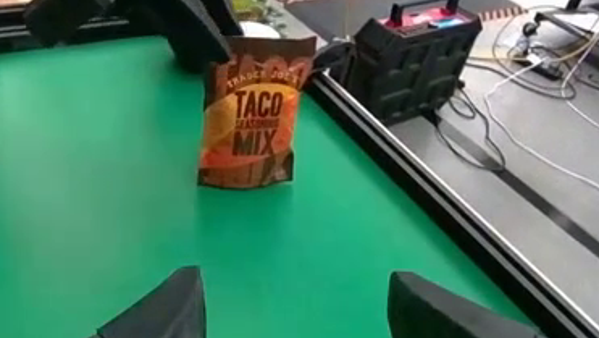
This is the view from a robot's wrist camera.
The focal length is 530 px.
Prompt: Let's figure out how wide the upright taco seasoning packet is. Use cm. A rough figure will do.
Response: 7

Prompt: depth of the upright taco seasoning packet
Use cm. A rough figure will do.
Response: 37

